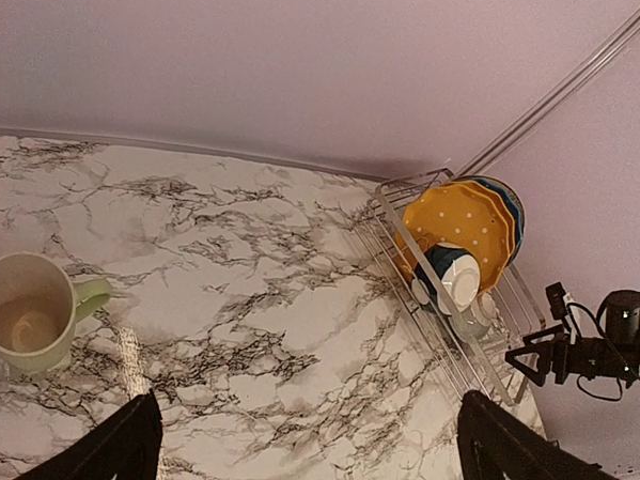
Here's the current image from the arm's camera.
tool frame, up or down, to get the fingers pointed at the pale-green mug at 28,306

down

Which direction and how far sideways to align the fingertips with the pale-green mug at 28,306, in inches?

10.0 inches to the left

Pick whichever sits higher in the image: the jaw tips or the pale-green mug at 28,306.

the pale-green mug at 28,306

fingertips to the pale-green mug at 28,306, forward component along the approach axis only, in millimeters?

around 142 millimeters

